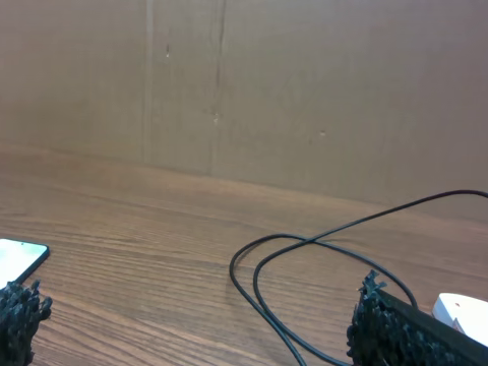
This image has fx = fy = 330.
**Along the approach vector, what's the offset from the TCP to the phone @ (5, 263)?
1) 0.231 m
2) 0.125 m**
1)

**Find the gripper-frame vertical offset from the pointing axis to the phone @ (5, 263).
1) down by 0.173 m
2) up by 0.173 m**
1)

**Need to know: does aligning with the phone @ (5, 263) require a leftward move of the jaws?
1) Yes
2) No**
1)

